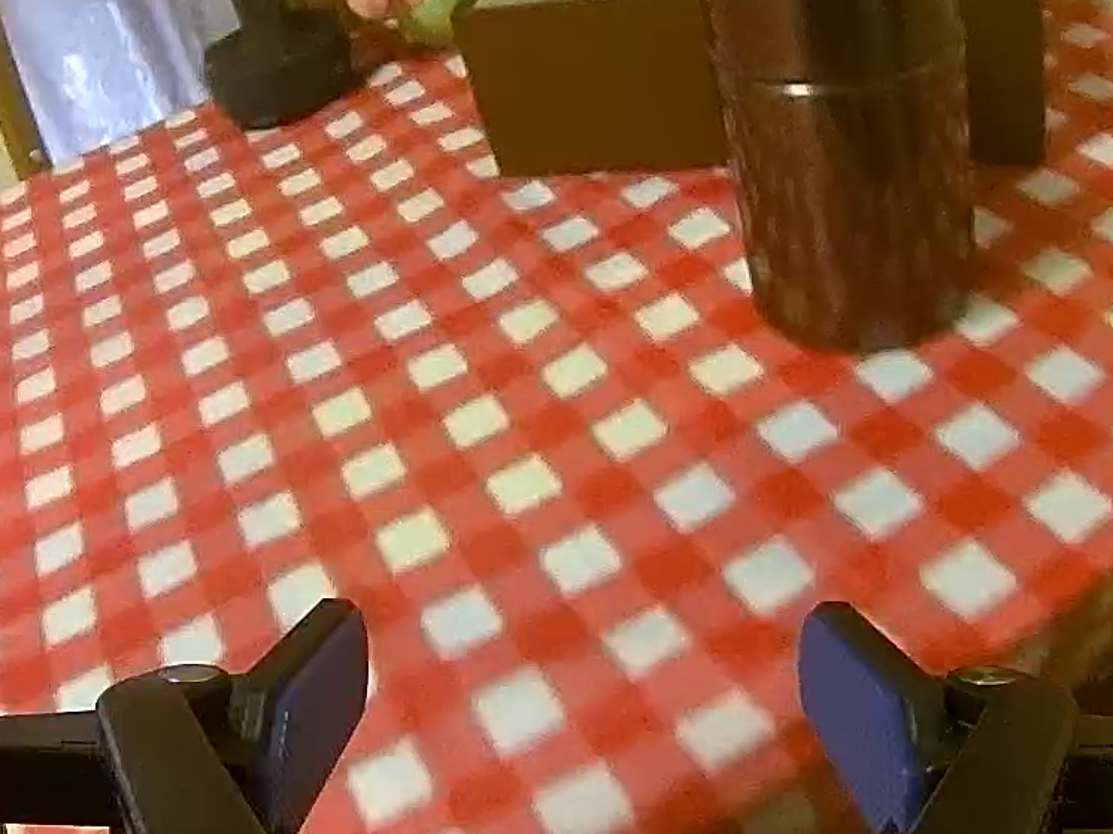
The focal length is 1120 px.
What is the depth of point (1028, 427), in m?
0.448
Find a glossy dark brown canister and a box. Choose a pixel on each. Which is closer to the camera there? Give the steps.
Glossy dark brown canister: at (830, 0), depth ≈ 41.3 cm
Box: at (582, 48), depth ≈ 63.2 cm
Depths: 41.3 < 63.2
Answer: glossy dark brown canister
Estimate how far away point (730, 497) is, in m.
0.462
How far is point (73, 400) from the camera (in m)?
0.627
